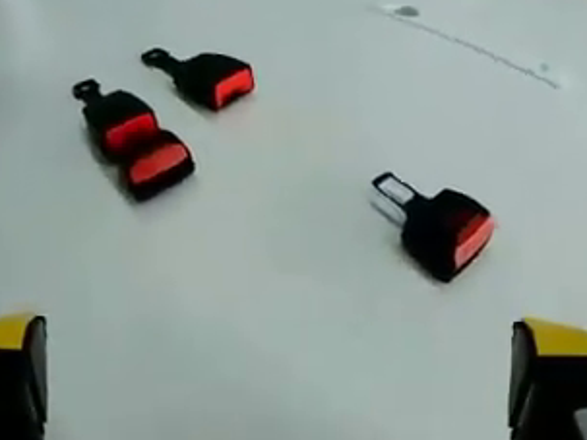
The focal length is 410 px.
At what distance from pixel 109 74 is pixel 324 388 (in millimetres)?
382

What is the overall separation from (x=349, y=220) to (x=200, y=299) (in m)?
0.110

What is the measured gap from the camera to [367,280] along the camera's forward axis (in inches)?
9.69

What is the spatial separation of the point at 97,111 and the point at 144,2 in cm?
34.4

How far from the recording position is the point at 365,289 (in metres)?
0.241

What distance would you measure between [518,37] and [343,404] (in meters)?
0.526

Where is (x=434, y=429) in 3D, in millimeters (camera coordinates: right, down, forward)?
(74, 111, 186)

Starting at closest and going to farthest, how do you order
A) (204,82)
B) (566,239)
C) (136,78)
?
(566,239) → (204,82) → (136,78)

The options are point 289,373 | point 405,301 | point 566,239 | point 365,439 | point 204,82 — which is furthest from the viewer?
point 204,82

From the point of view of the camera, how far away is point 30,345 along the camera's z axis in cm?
8.5

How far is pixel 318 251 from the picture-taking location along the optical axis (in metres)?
0.259

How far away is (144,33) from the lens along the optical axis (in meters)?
0.461

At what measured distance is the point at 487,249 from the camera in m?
0.257

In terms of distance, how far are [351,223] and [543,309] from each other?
0.470 ft

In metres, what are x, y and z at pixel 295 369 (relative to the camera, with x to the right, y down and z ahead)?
(0.002, 0.080, 0.210)

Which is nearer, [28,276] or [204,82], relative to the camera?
[28,276]

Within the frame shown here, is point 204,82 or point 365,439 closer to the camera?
point 365,439

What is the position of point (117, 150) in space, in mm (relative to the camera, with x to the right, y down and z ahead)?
(-135, -51, 292)

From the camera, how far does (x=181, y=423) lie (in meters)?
0.189

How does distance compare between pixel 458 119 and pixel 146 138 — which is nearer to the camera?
pixel 146 138

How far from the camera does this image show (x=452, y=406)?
7.59 inches

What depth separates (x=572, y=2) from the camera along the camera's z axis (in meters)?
0.616

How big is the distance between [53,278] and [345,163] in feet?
0.744
